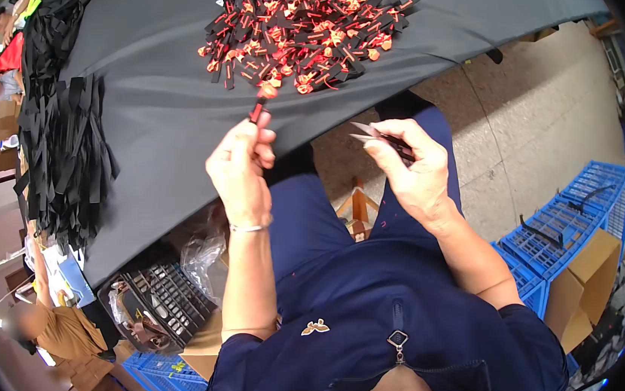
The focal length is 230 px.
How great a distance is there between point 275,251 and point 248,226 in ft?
0.580

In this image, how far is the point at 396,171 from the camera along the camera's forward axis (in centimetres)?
22.3

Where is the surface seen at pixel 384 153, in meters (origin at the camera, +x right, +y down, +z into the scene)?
(0.071, -0.042, 0.219)

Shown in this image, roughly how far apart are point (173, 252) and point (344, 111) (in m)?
0.838

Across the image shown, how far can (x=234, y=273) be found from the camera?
27.7cm

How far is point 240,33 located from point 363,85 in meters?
0.181

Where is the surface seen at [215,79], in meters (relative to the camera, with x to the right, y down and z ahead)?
(-0.145, -0.175, 0.297)

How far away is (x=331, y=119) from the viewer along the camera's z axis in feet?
0.947

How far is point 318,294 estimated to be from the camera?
354 mm

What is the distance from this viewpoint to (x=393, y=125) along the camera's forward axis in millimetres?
220

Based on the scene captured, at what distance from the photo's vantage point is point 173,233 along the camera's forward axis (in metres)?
0.819

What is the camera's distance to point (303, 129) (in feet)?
0.970

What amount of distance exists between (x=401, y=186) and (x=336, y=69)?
158 mm

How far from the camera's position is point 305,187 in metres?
0.415

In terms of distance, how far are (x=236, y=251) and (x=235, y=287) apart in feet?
0.199

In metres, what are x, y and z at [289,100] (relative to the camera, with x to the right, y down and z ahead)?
(-0.030, -0.124, 0.287)

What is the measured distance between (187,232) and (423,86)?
1.215 metres

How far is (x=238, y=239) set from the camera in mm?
255
